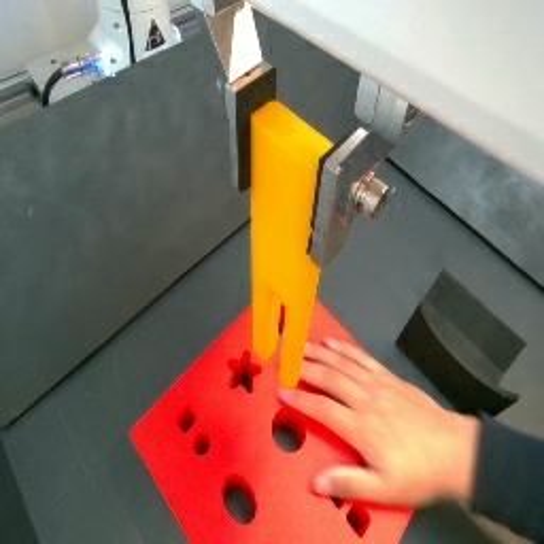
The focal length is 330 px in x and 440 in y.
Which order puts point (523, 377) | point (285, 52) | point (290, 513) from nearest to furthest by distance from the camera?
point (290, 513) → point (523, 377) → point (285, 52)

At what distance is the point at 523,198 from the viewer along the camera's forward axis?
482mm

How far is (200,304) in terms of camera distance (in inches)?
17.57

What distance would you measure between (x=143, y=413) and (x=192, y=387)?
0.253 feet

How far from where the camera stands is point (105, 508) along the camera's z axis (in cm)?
33.3

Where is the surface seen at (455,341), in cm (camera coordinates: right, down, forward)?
(25.8, 6.8, 44.7)

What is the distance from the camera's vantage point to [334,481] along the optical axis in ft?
0.983

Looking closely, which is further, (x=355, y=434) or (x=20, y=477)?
(x=20, y=477)

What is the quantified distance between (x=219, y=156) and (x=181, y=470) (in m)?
0.314

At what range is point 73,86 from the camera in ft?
1.904

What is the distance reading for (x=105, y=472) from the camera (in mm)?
348

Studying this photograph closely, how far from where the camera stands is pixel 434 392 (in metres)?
0.415

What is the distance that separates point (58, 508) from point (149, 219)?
10.05 inches

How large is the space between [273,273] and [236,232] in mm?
333

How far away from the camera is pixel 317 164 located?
12.5 cm

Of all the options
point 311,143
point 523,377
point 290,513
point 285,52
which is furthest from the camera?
point 285,52

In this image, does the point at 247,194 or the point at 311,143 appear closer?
the point at 311,143

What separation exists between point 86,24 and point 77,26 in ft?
0.056

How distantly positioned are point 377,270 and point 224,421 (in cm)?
28.5

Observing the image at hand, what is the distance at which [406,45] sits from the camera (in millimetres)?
65

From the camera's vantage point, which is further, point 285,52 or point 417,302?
point 285,52

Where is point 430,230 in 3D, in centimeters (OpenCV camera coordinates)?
(26.8, -5.3, 53.8)

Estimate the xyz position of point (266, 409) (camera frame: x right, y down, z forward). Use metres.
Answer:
(0.001, 0.104, 0.341)
